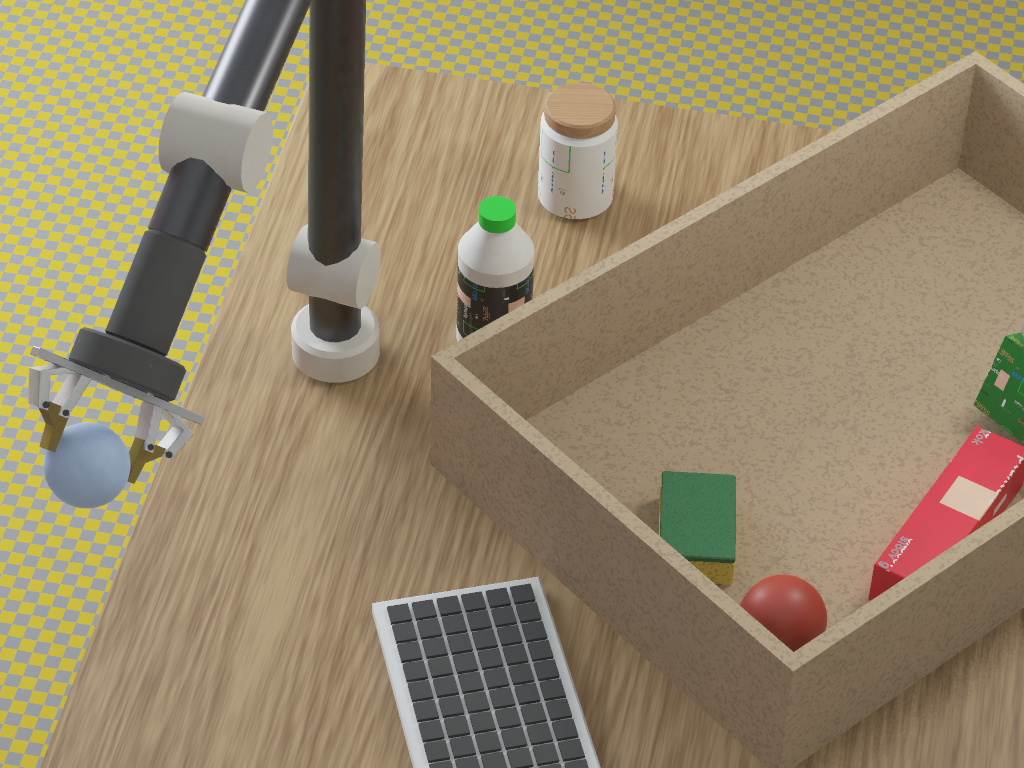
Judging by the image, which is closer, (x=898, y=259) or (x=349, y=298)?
(x=349, y=298)

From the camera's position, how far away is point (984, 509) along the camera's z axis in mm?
2309

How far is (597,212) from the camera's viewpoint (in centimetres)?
259.4

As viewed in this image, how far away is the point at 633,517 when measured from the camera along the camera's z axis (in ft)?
7.190

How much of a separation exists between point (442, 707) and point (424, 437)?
29.1 cm

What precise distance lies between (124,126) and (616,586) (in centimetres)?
161.2

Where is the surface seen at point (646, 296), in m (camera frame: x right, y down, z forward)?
(0.109, -0.071, 2.437)

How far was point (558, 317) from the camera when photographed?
2369 mm

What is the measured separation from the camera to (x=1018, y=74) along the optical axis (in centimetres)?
379.4

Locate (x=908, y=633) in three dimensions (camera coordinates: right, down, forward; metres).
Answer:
(0.287, 0.181, 2.184)

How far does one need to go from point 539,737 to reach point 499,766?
39 millimetres

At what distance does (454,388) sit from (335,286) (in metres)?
0.149

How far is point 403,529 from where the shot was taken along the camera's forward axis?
2.340 metres

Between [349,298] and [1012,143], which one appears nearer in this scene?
[349,298]

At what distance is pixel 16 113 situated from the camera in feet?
12.116

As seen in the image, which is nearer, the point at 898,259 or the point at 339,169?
the point at 339,169

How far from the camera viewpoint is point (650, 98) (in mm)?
3743
